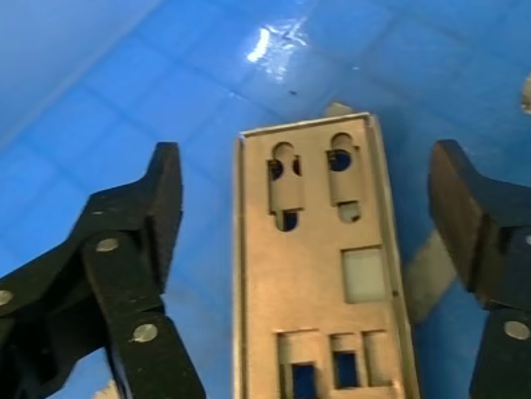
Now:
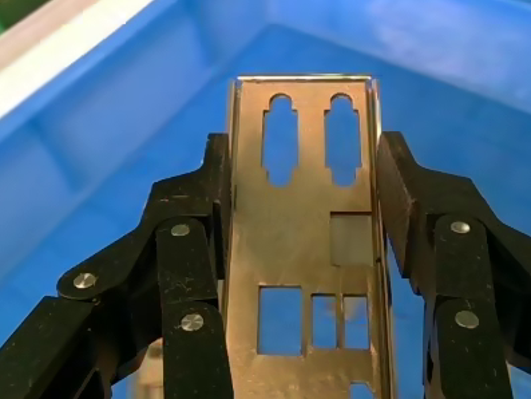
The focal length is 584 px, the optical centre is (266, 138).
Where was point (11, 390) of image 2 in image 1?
on the gripper
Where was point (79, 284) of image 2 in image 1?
on the gripper
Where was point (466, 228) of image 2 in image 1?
on the gripper
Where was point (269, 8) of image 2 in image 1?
out of view
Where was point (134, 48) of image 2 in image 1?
out of view
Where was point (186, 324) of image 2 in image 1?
on the gripper
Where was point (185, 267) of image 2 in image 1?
on the gripper
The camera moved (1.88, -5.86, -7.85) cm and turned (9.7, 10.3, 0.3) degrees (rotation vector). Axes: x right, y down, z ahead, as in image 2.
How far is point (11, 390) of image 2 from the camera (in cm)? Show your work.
Match in image 1: it moves with the camera, so can't triangulate
Depth ~ 8.1 cm
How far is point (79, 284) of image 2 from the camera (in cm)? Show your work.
Match in image 1: it moves with the camera, so can't triangulate
Depth ~ 10.6 cm
